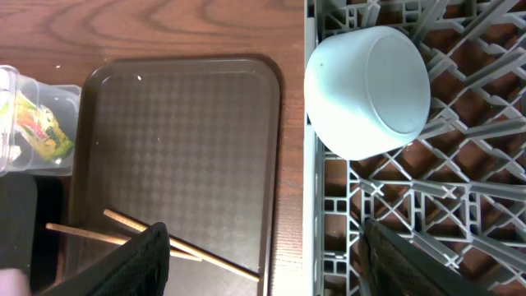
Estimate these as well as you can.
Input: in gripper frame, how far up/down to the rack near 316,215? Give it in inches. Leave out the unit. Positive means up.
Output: -3.4
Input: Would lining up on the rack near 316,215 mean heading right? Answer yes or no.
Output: yes
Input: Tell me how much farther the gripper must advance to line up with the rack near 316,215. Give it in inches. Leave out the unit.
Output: 4.9
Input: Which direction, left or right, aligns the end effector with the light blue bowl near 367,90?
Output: right
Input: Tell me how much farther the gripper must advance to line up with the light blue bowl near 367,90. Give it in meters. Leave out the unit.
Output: 0.126
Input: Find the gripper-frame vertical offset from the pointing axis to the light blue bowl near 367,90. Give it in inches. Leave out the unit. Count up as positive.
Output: 1.1
